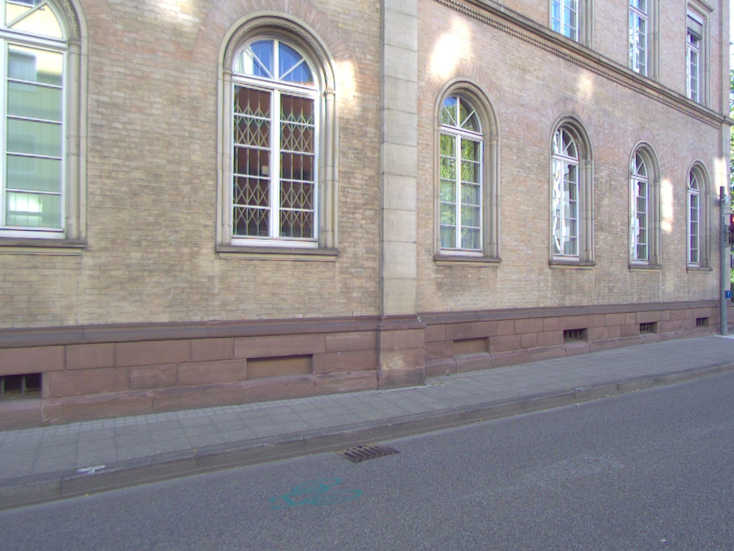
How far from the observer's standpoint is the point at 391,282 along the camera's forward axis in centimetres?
698

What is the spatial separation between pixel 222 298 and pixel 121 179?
5.44 ft

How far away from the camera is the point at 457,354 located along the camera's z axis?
805 centimetres

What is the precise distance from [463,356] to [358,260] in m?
2.50

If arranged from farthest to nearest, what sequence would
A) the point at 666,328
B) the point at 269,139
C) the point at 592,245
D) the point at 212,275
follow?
the point at 666,328, the point at 592,245, the point at 269,139, the point at 212,275

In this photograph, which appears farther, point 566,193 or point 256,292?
point 566,193

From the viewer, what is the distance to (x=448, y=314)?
26.0ft

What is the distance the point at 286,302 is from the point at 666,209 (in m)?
10.7

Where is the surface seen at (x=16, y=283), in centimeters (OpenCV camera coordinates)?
(-350, 8, 517)

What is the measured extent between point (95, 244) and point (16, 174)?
50.9 inches

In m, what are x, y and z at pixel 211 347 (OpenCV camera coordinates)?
(-1.79, 0.80, 5.91)

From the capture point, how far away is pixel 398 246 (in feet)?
23.0

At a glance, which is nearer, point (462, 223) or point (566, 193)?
point (462, 223)

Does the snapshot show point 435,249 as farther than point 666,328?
No

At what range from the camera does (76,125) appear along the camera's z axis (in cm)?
539

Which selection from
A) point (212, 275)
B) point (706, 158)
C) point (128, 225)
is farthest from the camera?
point (706, 158)

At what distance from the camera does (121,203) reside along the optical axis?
5566 millimetres

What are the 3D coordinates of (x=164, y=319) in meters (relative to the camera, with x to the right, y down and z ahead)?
(-2.29, 0.47, 5.80)

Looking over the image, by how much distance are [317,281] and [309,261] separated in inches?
10.8

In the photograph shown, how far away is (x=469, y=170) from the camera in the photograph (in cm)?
896

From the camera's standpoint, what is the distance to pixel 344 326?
6.63 m

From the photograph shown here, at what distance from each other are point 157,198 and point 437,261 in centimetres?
413

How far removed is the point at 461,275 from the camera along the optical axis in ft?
27.1
